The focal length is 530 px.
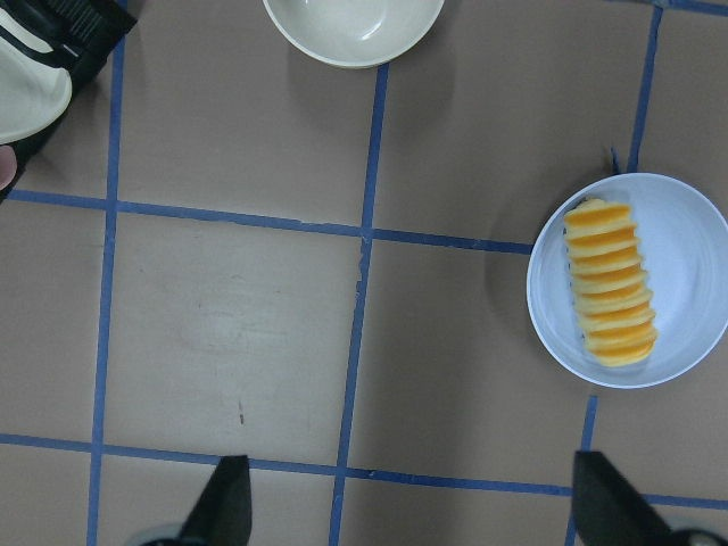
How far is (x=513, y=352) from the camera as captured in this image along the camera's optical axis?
1.703 feet

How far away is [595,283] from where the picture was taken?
0.473m

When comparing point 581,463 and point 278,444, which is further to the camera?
point 278,444

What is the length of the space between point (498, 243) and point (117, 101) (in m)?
0.378

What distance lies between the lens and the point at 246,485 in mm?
143

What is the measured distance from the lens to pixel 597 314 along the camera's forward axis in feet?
1.571

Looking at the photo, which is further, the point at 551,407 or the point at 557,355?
the point at 551,407

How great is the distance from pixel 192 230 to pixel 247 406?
17.9cm

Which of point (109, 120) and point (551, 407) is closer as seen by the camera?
point (109, 120)

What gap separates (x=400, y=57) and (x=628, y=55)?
0.211 meters

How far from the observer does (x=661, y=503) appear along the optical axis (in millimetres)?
540

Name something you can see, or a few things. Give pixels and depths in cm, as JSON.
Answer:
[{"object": "bread", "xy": [612, 298], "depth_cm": 46.8}]

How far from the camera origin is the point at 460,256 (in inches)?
19.92

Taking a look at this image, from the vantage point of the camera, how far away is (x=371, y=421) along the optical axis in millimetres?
523

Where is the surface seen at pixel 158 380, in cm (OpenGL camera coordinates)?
(-20.2, -10.2, -51.3)

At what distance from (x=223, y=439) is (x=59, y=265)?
0.228 m

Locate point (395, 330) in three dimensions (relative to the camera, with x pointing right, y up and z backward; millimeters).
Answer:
(27, -54, -513)

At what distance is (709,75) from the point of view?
49.1 cm
